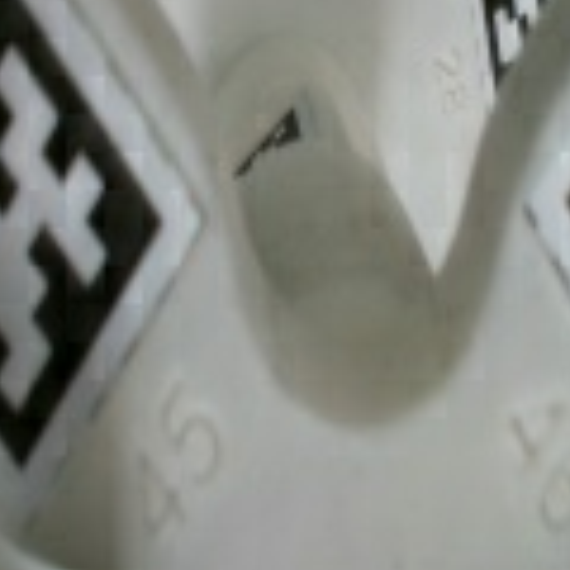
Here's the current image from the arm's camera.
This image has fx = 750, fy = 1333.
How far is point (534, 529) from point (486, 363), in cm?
1.2 centimeters
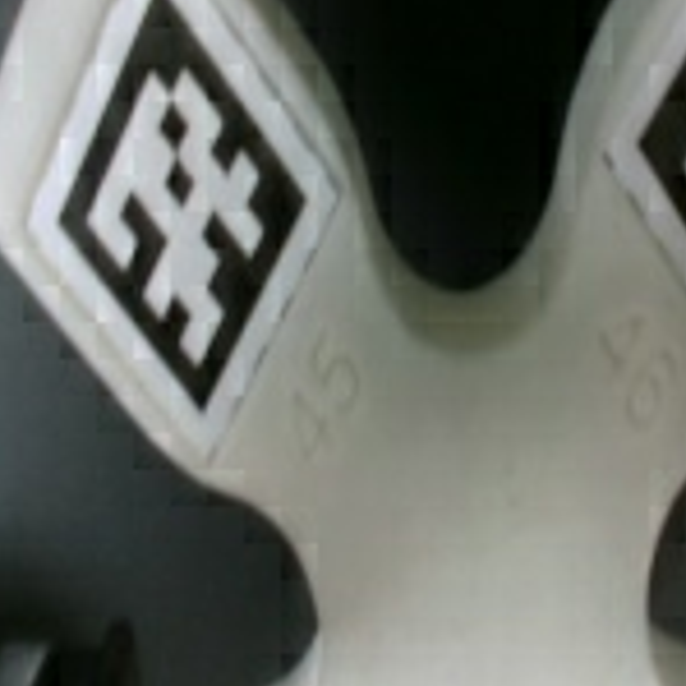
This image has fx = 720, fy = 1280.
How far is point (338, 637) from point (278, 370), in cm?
2.1 centimeters
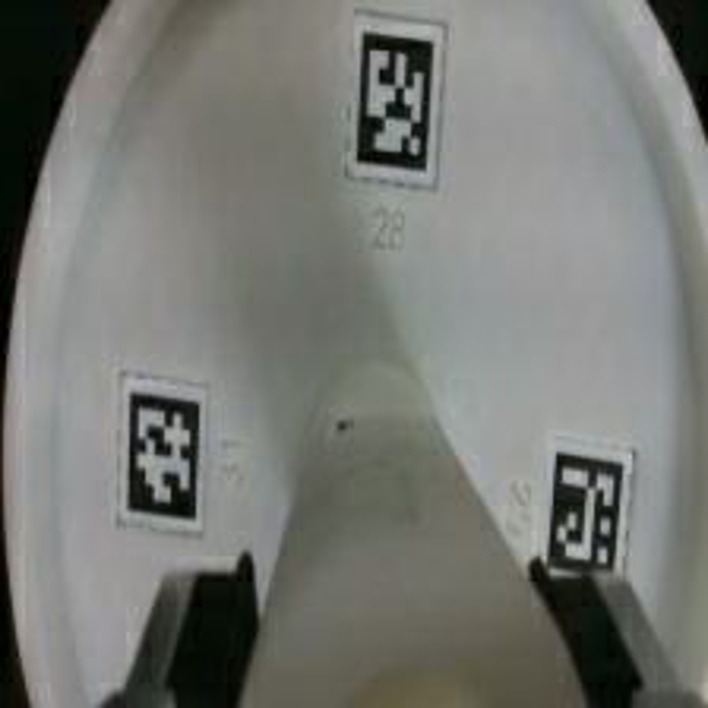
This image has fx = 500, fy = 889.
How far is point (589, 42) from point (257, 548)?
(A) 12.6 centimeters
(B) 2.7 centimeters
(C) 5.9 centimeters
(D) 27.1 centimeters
A
